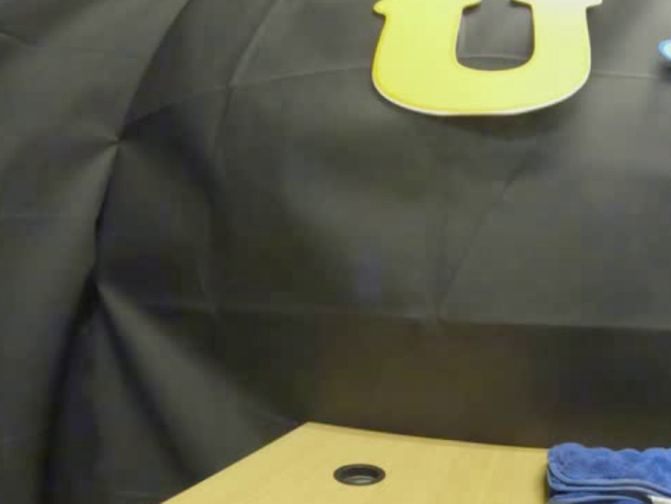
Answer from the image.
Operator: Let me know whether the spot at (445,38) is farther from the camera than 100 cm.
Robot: No.
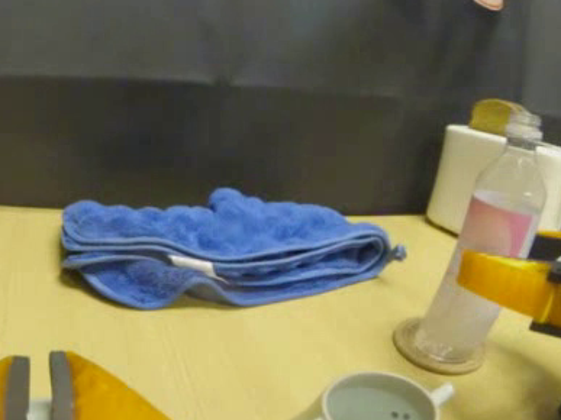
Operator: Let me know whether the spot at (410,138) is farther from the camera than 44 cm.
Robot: Yes.
